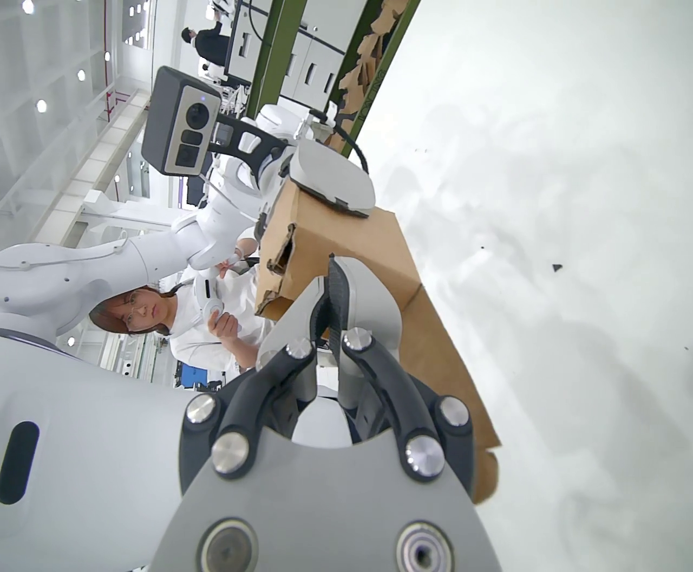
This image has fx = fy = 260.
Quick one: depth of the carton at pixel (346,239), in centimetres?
13.9 centimetres
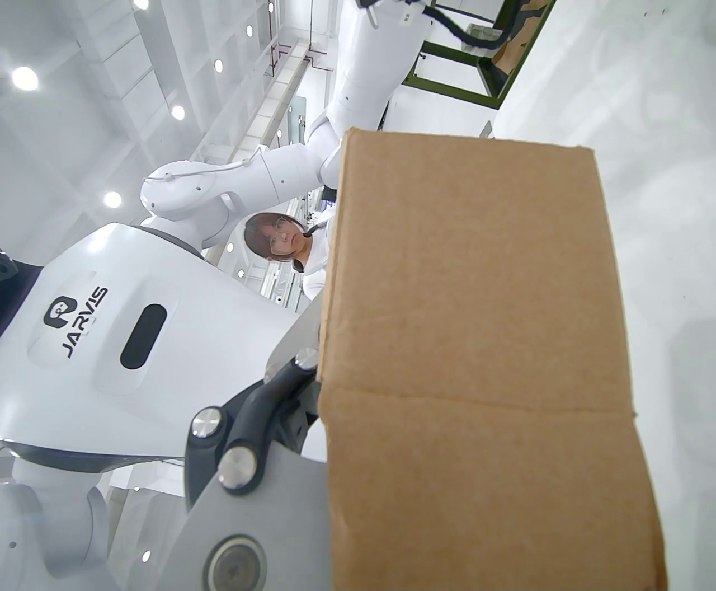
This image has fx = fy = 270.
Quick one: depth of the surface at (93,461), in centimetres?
26.1 centimetres
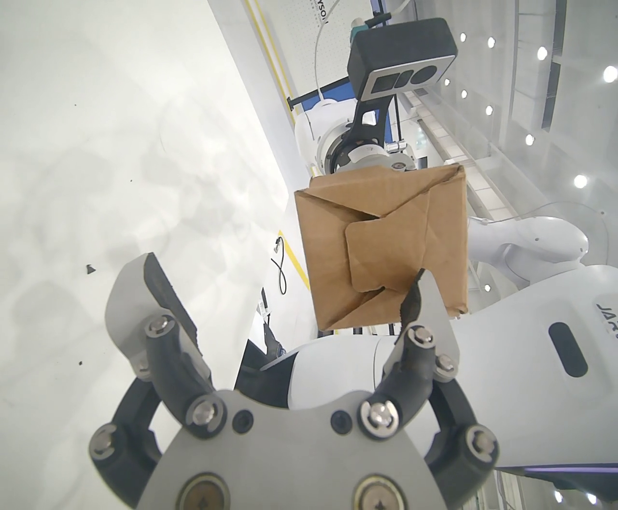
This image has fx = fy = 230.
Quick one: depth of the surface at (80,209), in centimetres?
19.6 centimetres
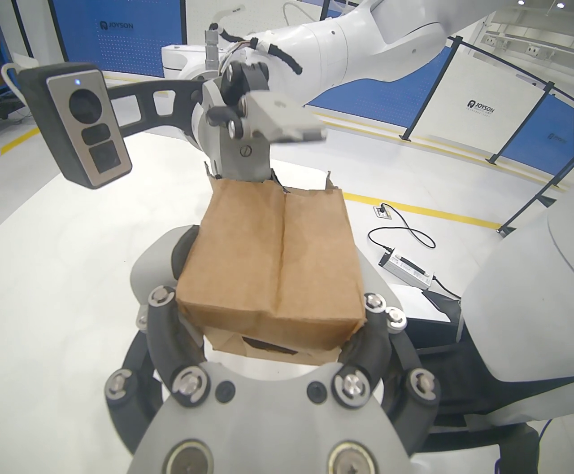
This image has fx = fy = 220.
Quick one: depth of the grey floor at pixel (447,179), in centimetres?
223.5 centimetres
